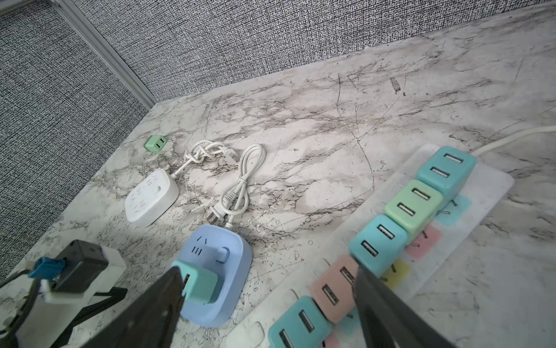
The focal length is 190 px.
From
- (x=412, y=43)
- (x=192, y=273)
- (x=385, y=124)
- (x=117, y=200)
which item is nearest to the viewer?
(x=192, y=273)

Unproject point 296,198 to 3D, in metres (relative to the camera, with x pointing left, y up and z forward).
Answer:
(-0.038, -0.041, 0.293)

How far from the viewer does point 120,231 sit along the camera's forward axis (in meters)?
0.411

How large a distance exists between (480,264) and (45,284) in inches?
15.33

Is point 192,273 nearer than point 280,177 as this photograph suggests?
Yes

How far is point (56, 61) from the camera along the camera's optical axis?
597 mm

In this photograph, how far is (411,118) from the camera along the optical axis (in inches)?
11.79

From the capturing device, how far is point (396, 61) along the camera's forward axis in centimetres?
39.3

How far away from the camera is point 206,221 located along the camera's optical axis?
335 millimetres

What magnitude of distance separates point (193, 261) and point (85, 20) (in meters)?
0.859

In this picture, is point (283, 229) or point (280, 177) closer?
point (283, 229)

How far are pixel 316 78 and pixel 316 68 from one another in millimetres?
43

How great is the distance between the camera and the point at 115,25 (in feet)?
2.070

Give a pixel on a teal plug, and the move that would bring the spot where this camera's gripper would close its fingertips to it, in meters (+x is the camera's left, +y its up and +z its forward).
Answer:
[201, 284], offset (0.070, -0.057, 0.098)

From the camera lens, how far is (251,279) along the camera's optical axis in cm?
24.8

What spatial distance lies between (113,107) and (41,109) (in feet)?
0.596

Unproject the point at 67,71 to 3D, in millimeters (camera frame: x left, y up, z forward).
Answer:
(647, 289, 616)

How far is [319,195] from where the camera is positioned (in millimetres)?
281

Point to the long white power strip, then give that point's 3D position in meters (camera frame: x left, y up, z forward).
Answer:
[481,193], at (-0.199, -0.021, 0.183)
